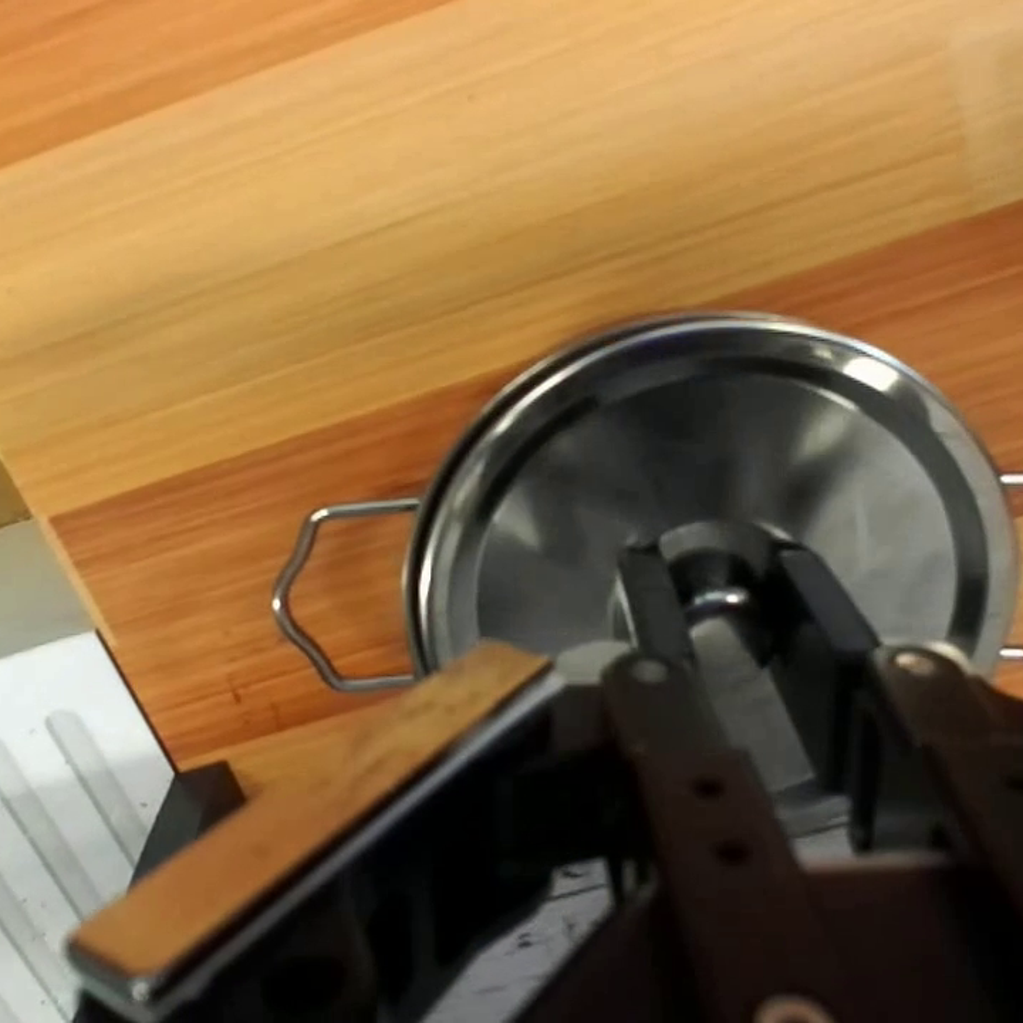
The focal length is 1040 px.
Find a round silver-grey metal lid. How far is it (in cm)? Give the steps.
Location: (732, 417)
Endpoints: (427, 495), (1001, 489)
Size in the image = √((1001 - 427)² + (495 - 489)²) = 574 px
True size ≈ 10.0 cm
Distance from the camera = focal length × true size / size in the image = 1040 × 10.0 / 574 = 18.1 cm
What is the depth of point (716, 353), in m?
0.171
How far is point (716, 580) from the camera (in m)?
0.170
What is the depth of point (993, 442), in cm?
19.9
